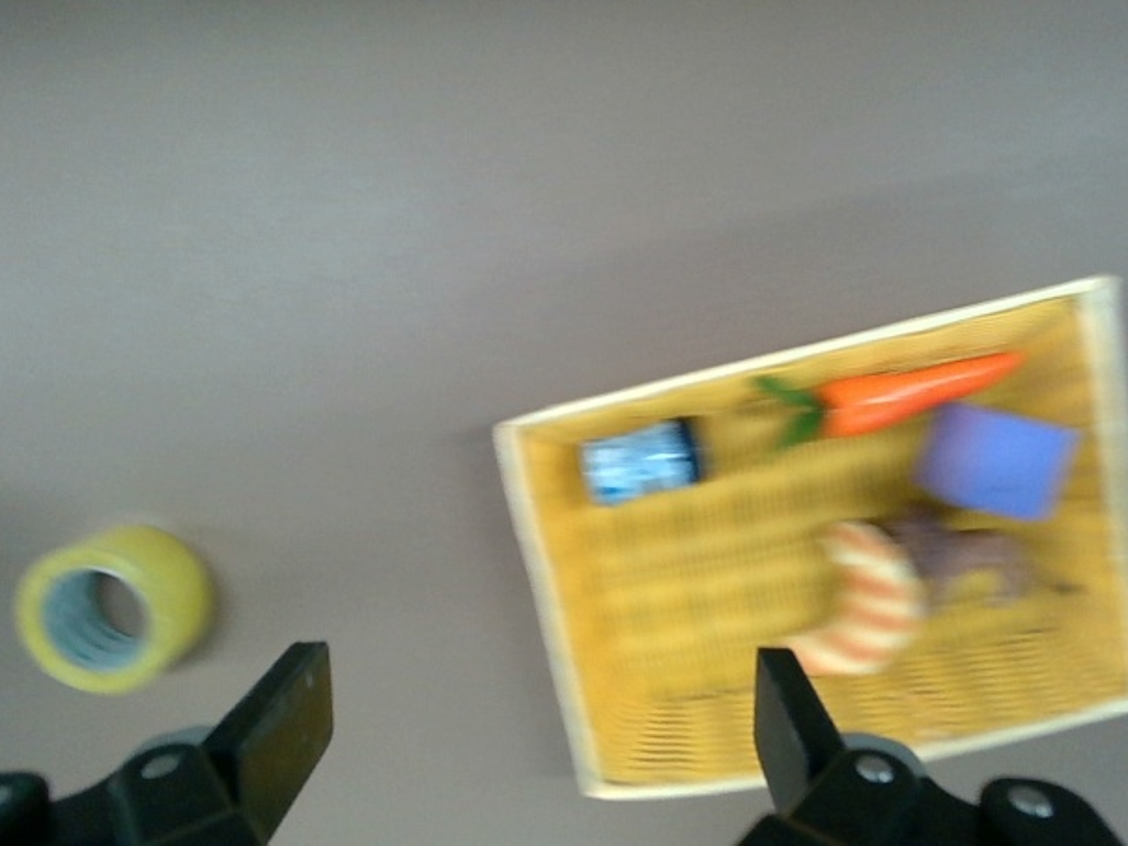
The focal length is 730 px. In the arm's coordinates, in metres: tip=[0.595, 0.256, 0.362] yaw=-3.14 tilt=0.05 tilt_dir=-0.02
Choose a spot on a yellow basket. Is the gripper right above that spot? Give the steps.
Yellow basket: pixel (662, 589)
Going straight down, the gripper lands at: (600, 432)
Gap right in the picture ≈ 0.044 m
Gap up in the picture ≈ -0.124 m
Picture right, in the arm's axes = (cos(yaw), sin(yaw)) = (cos(-3.14), sin(-3.14)) = (-1.000, -0.002)
Picture up, in the arm's axes = (-sin(yaw), cos(yaw)) = (0.002, -1.000)
Move = gap right · picture right + gap up · picture up = 0.044 · (-1.000, -0.002) + (-0.124) · (0.002, -1.000) = (-0.044, 0.124) m
Goal = tip + move = (0.595, 0.256) + (-0.044, 0.124) = (0.551, 0.380) m
Distance to move = √((-0.044)² + 0.124²) = 0.132 m
Lined up (within 0.02 m)? 0.132 ≥ 0.02, so no
